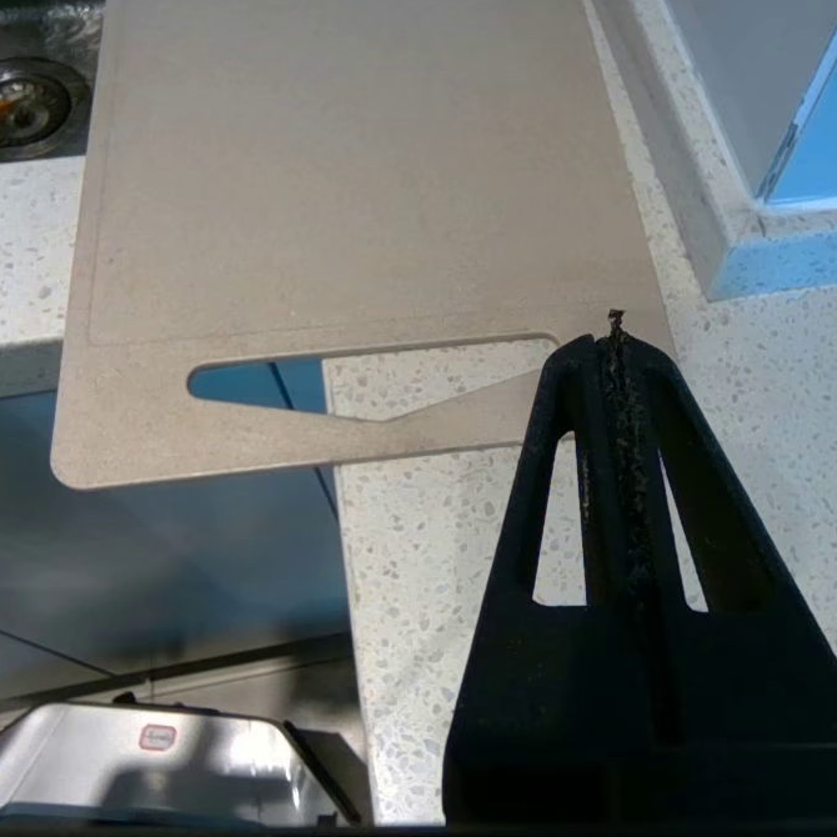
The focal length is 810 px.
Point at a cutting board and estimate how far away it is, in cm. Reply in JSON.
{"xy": [357, 185], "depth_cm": 34.6}
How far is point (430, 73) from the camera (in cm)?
38.1
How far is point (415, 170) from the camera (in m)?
0.352
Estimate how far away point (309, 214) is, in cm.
33.7
